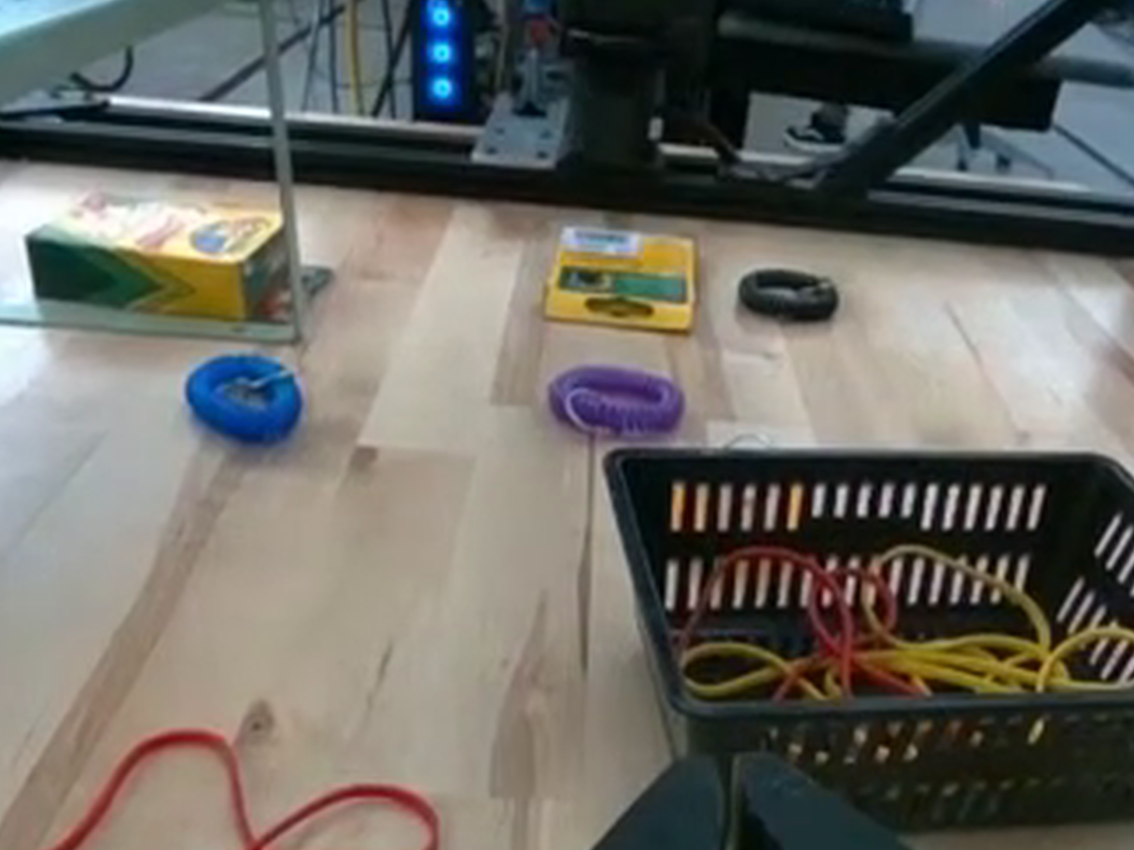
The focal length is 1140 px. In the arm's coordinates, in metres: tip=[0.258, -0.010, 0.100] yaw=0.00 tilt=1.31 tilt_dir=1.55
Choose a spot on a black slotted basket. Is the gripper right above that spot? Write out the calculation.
Black slotted basket: at (953, 760)
Spot straight below the gripper: below the image
Offset right in the image ≈ 0.072 m
Offset up in the image ≈ 0.113 m
Image right, in the arm's axes = (cos(yaw), sin(yaw)) = (cos(0.00), sin(0.00)) = (1.000, 0.000)
Image up, in the arm's axes = (-sin(yaw), cos(yaw)) = (0.000, 1.000)
Move = offset right * image right + offset up * image up = 0.072 * (1.000, 0.000) + 0.113 * (0.000, 1.000) = (0.072, 0.113) m
New position = tip + move = (0.258, -0.010) + (0.072, 0.113) = (0.330, 0.103) m
Length of the move = sqrt(0.072^2 + 0.113^2) = 0.134 m
Lined up (within 0.02 m)? 0.134 >= 0.02, so no
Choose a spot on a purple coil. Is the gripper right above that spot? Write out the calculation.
Purple coil: at (621, 400)
Spot straight below the gripper: below the image
Offset right in the image ≈ -0.004 m
Offset up in the image ≈ 0.348 m
Image right, in the arm's axes = (cos(yaw), sin(yaw)) = (cos(0.00), sin(0.00)) = (1.000, 0.000)
Image up, in the arm's axes = (-sin(yaw), cos(yaw)) = (0.000, 1.000)
Move = offset right * image right + offset up * image up = -0.004 * (1.000, 0.000) + 0.348 * (0.000, 1.000) = (-0.004, 0.348) m
New position = tip + move = (0.258, -0.010) + (-0.004, 0.348) = (0.254, 0.338) m
Length of the move = sqrt((-0.004)^2 + 0.348^2) = 0.348 m
Lined up (within 0.02 m)? 0.348 >= 0.02, so no
